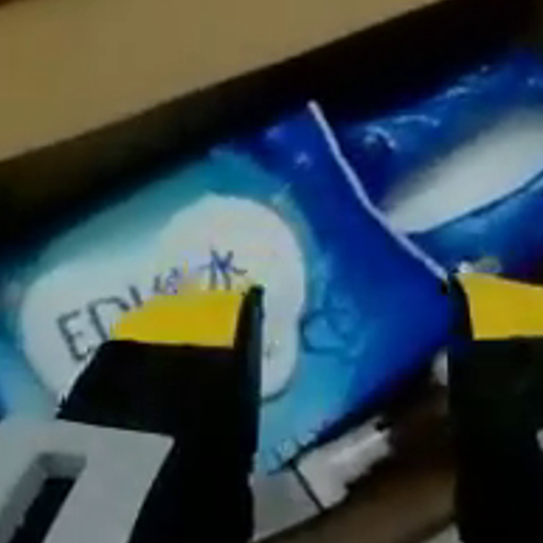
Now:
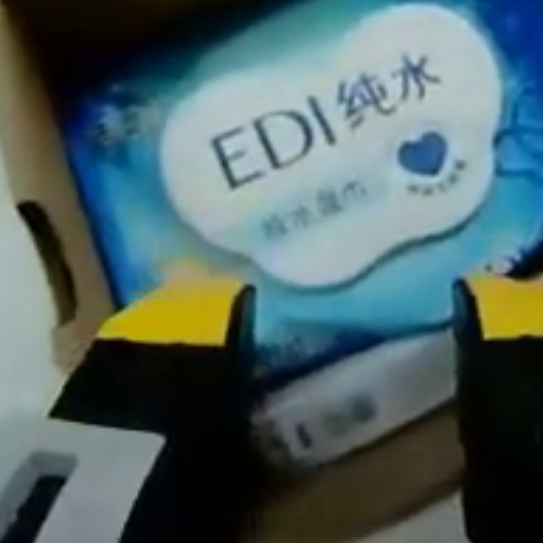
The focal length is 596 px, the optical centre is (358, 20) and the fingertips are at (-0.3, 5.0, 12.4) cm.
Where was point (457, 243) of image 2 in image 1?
[266, 413]
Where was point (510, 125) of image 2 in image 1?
[320, 306]
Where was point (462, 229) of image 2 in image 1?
[277, 398]
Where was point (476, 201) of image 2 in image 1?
[285, 377]
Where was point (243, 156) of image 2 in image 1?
[82, 335]
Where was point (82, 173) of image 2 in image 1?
out of view
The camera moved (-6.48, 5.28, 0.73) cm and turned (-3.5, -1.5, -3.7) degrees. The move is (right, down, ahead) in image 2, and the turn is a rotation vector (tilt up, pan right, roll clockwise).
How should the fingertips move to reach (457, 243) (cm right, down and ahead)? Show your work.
In image 1: (266, 413)
Lens distortion: too large to triangulate
Depth ~ 17.0 cm
Right of the camera ~ 3.0 cm
Down from the camera ~ 6.8 cm
From the fingertips = (right, down, depth) - fingertips = (3.0, 6.8, 17.0) - (-0.3, 5.0, 12.4) = (3.3, 1.8, 4.6) cm
Is that point where the fingertips would close? no
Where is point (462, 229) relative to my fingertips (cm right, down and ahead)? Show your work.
In image 1: (277, 398)
Lens distortion: too large to triangulate
Depth ~ 17.2 cm
Right of the camera ~ 3.2 cm
Down from the camera ~ 6.4 cm
From the fingertips = (right, down, depth) - fingertips = (3.2, 6.4, 17.2) - (-0.3, 5.0, 12.4) = (3.5, 1.4, 4.8) cm
Is that point where the fingertips would close? no
